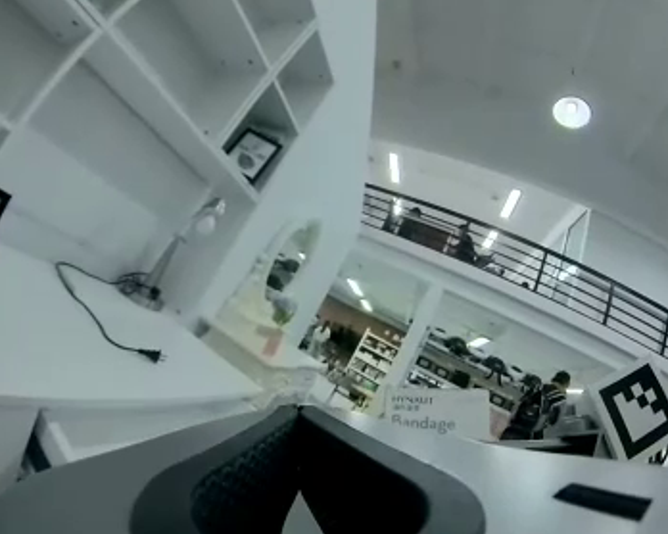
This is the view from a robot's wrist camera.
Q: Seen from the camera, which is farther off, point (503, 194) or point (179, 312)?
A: Point (503, 194)
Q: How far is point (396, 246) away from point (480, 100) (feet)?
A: About 9.0 feet
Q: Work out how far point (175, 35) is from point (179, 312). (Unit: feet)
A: About 2.9 feet
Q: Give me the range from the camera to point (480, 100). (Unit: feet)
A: About 13.3 feet
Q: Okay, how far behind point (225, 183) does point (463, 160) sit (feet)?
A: About 13.3 feet
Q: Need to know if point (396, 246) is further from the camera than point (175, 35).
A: Yes
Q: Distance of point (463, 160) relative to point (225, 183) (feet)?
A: About 17.0 feet
